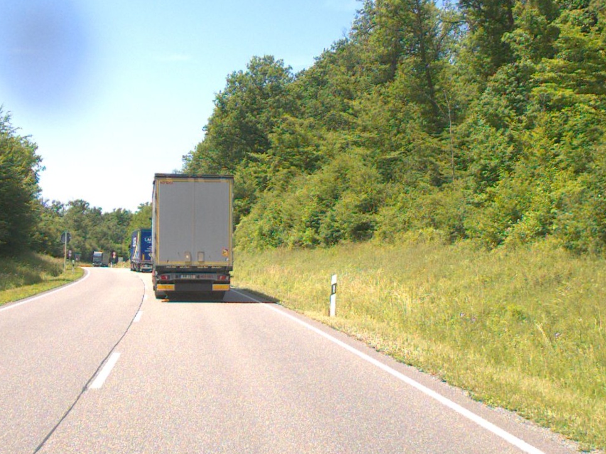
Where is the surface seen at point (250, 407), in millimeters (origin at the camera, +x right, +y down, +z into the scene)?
(-525, 1748, 10218)

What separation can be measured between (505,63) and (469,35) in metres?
6.77

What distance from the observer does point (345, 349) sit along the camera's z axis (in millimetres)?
16815

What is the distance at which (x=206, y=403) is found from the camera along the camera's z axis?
34.4ft

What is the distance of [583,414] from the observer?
32.9 ft

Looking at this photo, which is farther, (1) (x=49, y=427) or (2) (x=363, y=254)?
(2) (x=363, y=254)

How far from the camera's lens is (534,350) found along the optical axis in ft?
52.0

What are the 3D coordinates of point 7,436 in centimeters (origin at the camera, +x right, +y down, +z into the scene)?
(-245, 166, 824)

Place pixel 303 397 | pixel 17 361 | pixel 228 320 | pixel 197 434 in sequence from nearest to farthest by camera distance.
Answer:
pixel 197 434, pixel 303 397, pixel 17 361, pixel 228 320

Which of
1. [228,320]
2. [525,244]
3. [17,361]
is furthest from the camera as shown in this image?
[525,244]

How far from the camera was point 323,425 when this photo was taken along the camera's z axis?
9154 mm

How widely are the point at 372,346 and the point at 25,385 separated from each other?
7.44 meters

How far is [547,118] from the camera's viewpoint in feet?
127

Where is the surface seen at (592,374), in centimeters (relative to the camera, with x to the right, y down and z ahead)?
(368, 180, 1324)

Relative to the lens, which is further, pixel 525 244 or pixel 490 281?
pixel 525 244

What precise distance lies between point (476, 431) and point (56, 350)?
8777mm

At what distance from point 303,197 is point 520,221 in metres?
38.2

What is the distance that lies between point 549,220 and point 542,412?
23379 mm

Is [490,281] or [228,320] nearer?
[228,320]

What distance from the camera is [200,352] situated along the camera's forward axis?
15744mm

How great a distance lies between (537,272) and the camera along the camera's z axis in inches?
1038

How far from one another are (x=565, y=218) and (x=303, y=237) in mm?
39260

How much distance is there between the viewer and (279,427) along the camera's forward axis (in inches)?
352
